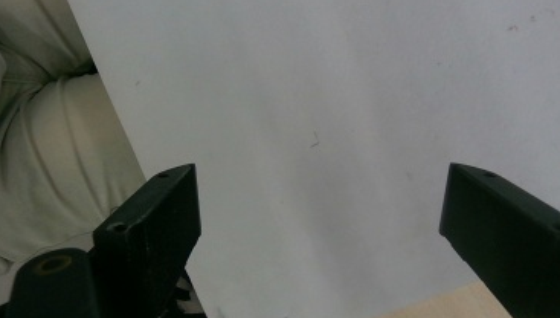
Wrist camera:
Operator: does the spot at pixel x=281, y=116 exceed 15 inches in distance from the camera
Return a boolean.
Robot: false
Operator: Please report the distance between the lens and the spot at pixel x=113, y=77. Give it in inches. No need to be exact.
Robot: 8 inches
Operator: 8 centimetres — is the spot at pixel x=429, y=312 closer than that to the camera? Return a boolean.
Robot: false
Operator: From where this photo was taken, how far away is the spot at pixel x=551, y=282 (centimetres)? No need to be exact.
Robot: 6 centimetres
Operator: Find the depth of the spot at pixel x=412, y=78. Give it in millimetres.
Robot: 173 millimetres
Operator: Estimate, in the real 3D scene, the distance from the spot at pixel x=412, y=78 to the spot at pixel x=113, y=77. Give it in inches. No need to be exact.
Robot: 7 inches
